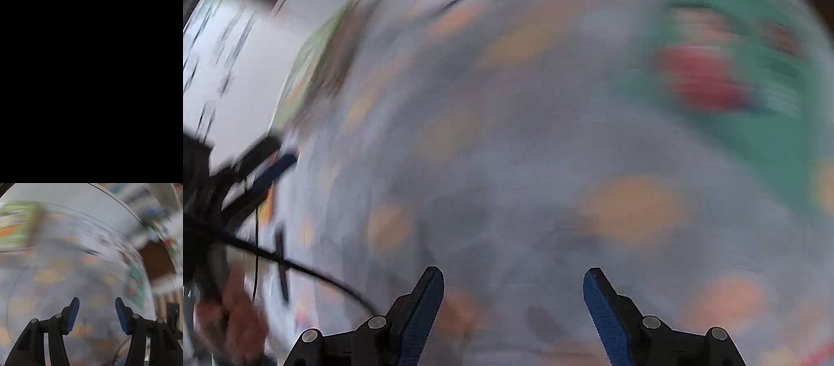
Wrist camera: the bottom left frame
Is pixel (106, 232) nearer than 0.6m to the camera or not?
Yes
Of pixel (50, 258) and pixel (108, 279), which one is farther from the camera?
Pixel (108, 279)
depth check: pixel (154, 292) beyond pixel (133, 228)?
Yes
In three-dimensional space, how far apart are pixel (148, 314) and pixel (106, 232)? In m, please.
0.521m
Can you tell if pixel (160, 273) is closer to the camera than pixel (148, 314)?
No
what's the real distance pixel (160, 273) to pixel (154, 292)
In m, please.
1.230m
